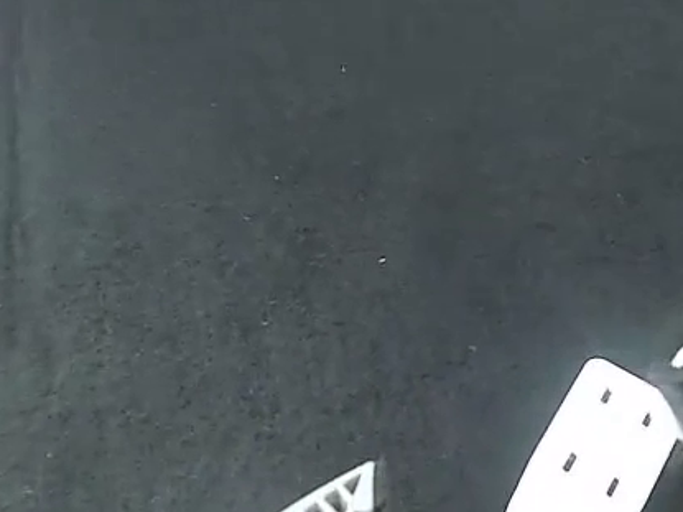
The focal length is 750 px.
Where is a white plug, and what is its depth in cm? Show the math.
Pixel: (594, 466)
Endpoints: (538, 446), (642, 507)
Size in pixels = sqrt((642 - 538)^2 + (507 - 446)^2) = 121 px
Real size ≈ 2.9 cm
Depth = focal length * real size / size in pixels = 750 * 2.9 / 121 = 18.0 cm
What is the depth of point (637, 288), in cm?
23.8
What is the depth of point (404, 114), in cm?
27.7
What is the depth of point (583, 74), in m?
0.281
